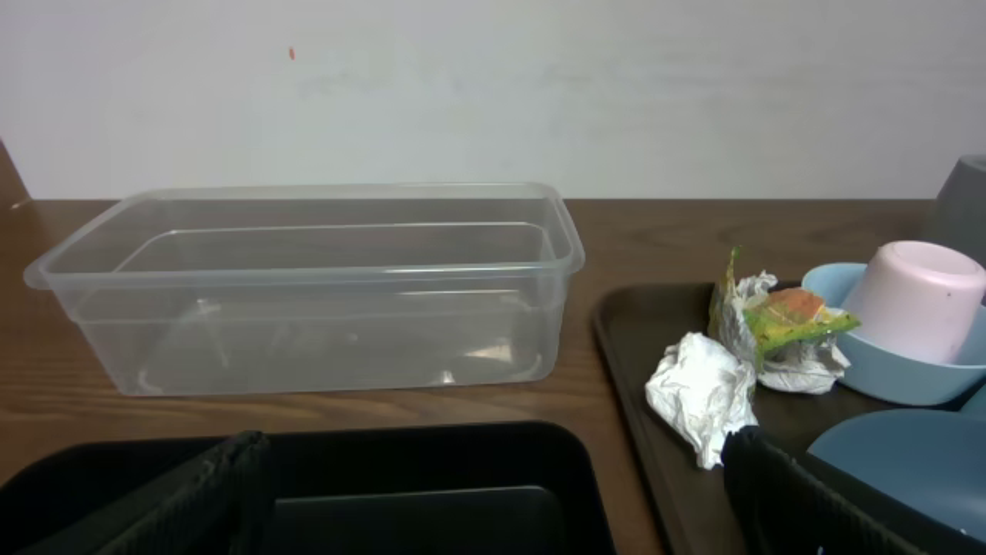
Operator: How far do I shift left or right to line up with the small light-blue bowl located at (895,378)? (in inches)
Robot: For the small light-blue bowl located at (895,378): 9.6 in right.
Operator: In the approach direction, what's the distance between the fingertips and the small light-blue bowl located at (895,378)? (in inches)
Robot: 6.8 in in the pointing direction.
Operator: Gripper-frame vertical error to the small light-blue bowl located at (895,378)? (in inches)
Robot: The up/down offset of the small light-blue bowl located at (895,378) from the tool axis, in gripper coordinates, is 4.5 in down.
